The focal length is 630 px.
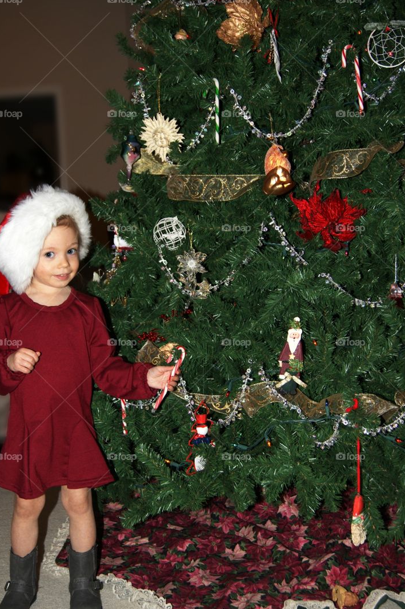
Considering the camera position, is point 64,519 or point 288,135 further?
point 64,519

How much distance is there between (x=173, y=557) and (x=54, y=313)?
2.55 feet

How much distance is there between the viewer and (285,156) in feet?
5.25

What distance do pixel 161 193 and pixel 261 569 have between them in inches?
43.0

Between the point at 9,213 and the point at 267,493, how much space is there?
0.96 meters

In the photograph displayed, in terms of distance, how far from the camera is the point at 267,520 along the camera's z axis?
1939 millimetres

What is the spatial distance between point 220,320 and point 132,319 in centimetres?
28

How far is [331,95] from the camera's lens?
1727mm

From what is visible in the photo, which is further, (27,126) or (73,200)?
(27,126)

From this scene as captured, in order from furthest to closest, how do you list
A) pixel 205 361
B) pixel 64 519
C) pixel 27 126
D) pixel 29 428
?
pixel 27 126
pixel 64 519
pixel 205 361
pixel 29 428

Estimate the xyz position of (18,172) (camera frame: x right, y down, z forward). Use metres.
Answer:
(-1.22, -0.87, 4.17)

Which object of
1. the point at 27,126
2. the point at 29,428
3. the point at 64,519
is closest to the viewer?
the point at 29,428

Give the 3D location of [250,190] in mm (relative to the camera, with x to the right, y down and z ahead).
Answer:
(127, -301, 1665)

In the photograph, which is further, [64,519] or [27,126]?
[27,126]

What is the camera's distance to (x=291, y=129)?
1733mm

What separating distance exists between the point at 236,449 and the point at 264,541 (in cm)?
28

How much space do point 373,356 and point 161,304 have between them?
60cm

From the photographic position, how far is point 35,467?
57.8 inches

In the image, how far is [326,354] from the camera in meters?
1.61

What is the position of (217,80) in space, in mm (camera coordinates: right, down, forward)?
(39, -587, 1657)

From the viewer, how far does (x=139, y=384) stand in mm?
1589

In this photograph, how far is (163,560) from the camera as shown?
5.75 ft

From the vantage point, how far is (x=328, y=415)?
1.62 meters
